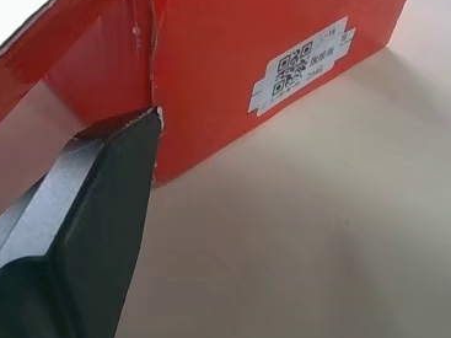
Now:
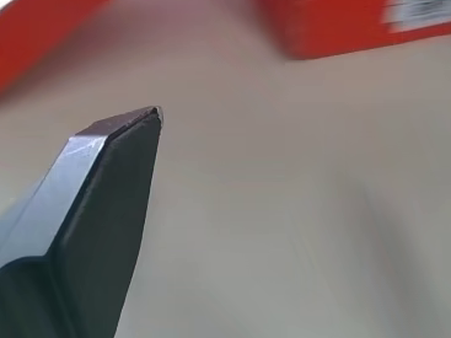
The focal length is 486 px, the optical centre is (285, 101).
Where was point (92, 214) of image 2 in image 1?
on the gripper
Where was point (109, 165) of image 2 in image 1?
on the gripper
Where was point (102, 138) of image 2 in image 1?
on the gripper
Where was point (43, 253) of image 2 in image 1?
on the gripper
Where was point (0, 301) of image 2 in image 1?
on the gripper
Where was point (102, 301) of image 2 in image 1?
on the gripper
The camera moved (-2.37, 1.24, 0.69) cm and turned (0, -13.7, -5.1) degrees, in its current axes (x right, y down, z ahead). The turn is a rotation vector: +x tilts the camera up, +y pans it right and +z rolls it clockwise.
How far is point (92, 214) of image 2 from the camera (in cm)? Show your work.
In image 1: it moves with the camera, so can't triangulate
Depth ≈ 6.7 cm
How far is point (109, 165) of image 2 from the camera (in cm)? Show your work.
In image 1: it moves with the camera, so can't triangulate
Depth ≈ 7.3 cm
